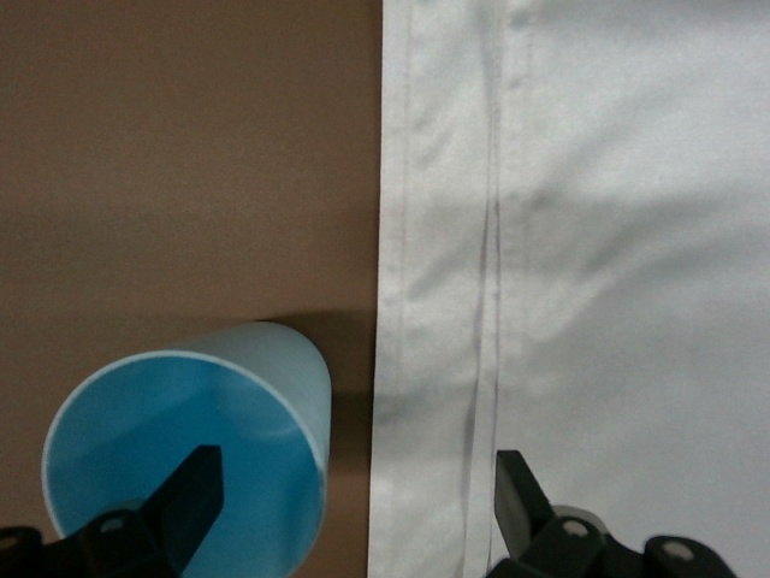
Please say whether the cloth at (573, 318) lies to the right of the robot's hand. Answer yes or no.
Yes.

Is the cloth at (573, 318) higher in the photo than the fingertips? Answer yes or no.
Yes.

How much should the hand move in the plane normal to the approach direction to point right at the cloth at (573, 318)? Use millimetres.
Right 88 mm and up 49 mm.

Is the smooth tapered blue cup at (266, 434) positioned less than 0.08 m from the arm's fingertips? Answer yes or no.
Yes.

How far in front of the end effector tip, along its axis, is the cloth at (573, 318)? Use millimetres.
37 mm.

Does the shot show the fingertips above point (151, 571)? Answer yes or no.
Yes.

